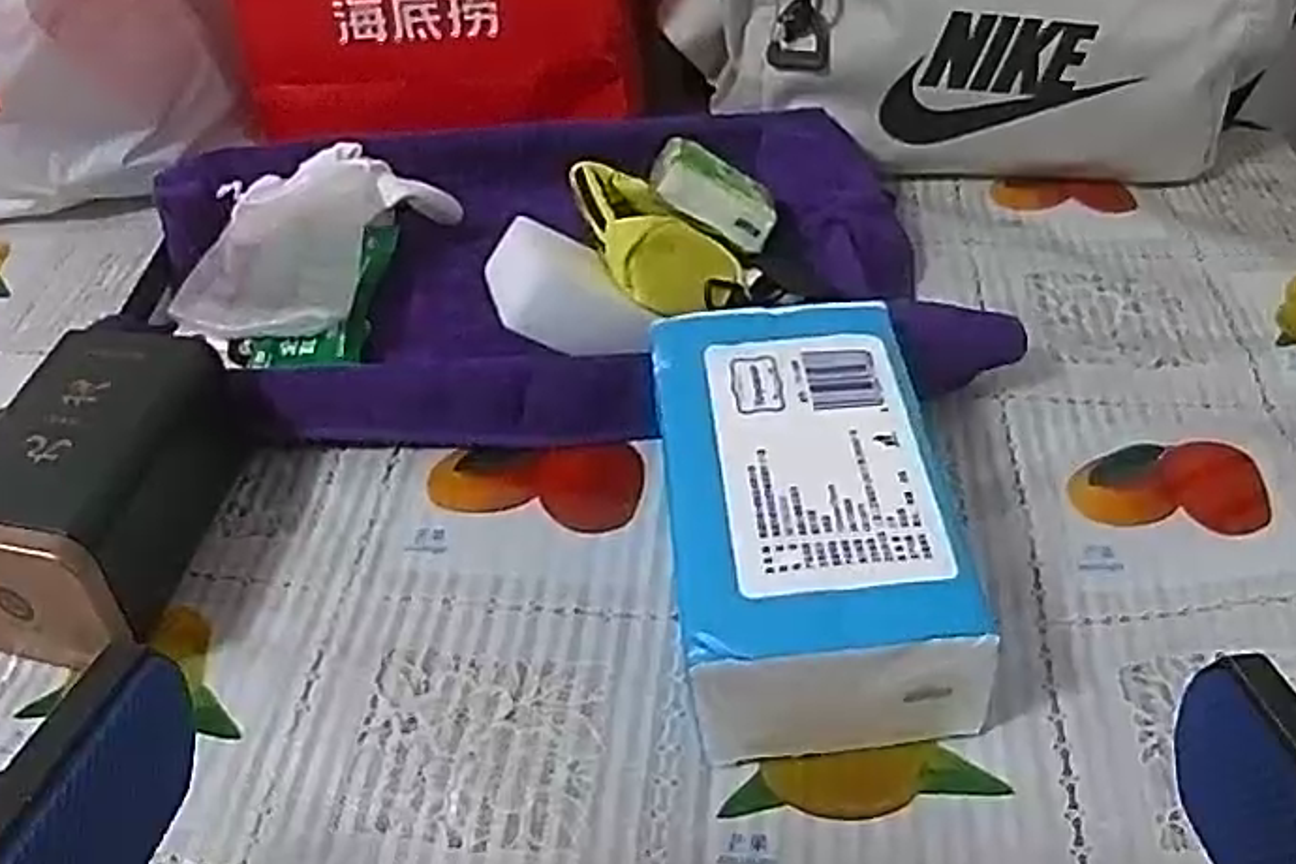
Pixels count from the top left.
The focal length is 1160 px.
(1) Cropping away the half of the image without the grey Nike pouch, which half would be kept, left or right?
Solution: right
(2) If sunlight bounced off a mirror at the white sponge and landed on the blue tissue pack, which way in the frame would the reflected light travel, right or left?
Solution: right
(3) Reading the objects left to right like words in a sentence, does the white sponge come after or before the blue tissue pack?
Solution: before
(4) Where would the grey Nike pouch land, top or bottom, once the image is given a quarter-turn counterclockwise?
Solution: top
